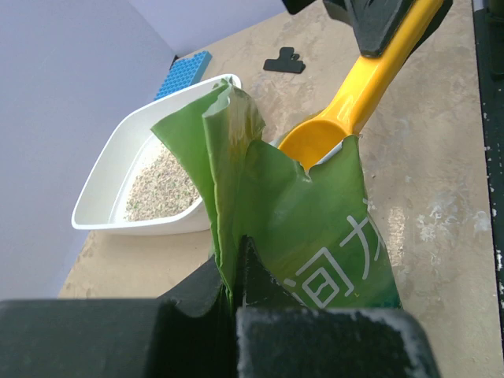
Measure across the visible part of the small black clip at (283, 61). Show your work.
Actual size ≈ 4.7 cm
Endpoints: (283, 72), (285, 47)
Size in pixels = √((285 − 283)² + (72 − 47)²) = 25 px
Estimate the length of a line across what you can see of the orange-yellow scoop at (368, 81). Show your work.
Actual size ≈ 2.5 cm
Endpoints: (352, 67), (382, 94)
Size in pixels = √((382 − 352)² + (94 − 67)²) = 40 px
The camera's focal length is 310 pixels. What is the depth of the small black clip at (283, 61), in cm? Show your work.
Distance from the camera = focal length × actual size / size in pixels = 310 × 4.7 / 25 = 58.3 cm
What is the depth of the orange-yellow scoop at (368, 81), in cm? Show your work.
Distance from the camera = focal length × actual size / size in pixels = 310 × 2.5 / 40 = 19.4 cm
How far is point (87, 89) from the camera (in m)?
0.716
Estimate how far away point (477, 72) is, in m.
0.356
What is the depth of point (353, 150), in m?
0.180
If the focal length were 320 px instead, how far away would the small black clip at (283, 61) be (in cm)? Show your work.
Distance from the camera = focal length × actual size / size in pixels = 320 × 4.7 / 25 = 60.2 cm
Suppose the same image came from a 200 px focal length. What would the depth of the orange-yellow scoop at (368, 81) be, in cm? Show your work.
Distance from the camera = focal length × actual size / size in pixels = 200 × 2.5 / 40 = 12.5 cm
